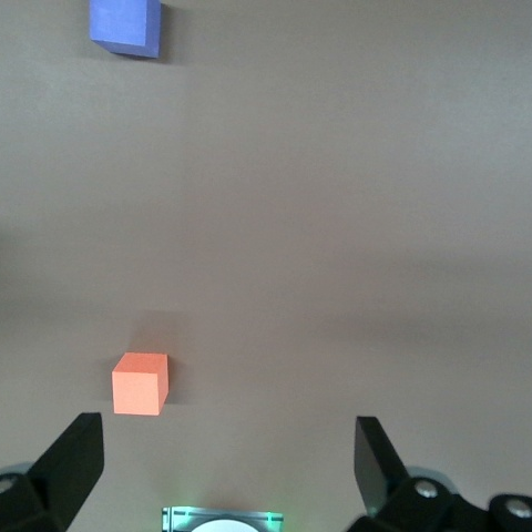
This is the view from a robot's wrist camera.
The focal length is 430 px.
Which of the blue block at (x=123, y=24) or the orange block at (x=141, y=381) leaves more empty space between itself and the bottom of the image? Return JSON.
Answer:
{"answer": "the blue block"}
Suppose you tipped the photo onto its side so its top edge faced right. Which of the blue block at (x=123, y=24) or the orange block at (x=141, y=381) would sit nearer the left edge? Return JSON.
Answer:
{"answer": "the orange block"}
